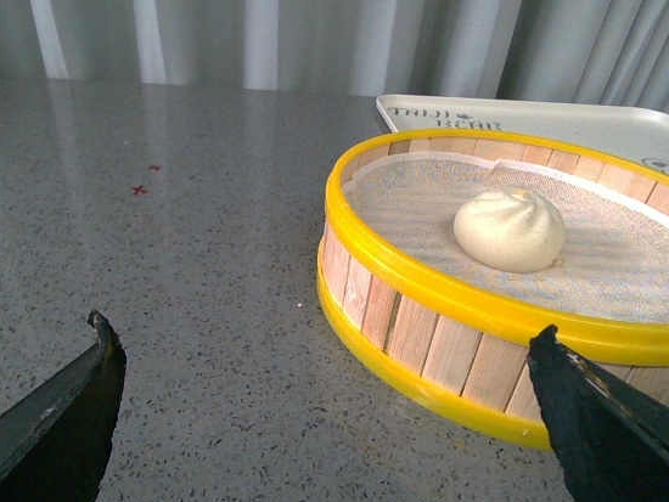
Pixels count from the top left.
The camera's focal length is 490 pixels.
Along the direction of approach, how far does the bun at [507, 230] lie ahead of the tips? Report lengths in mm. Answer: 154
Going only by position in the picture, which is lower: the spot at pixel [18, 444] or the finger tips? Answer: the spot at pixel [18, 444]
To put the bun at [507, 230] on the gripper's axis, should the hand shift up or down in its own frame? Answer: down
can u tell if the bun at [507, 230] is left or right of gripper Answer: right
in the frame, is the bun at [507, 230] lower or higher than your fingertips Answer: higher
